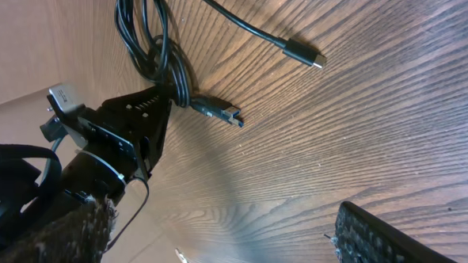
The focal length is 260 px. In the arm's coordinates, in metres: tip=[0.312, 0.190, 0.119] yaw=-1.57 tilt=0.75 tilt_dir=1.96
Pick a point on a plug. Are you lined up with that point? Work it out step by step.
Plug: at (209, 105)
Going straight down, the gripper lands at: (356, 78)
Offset right in the image ~ -0.136 m
Offset up in the image ~ -0.086 m
Image right, in the arm's axes = (cos(yaw), sin(yaw)) = (cos(-1.57), sin(-1.57)) = (0.001, -1.000)
Image up, in the arm's axes = (-sin(yaw), cos(yaw)) = (1.000, 0.001)
Move = offset right * image right + offset up * image up = -0.136 * (0.001, -1.000) + (-0.086) * (1.000, 0.001) = (-0.086, 0.136) m
Target = tip + move = (0.312, 0.190) + (-0.086, 0.136) = (0.226, 0.326) m
Length of the move = sqrt((-0.086)**2 + 0.136**2) = 0.161 m
Lined up (within 0.02 m)? 0.161 >= 0.02, so no
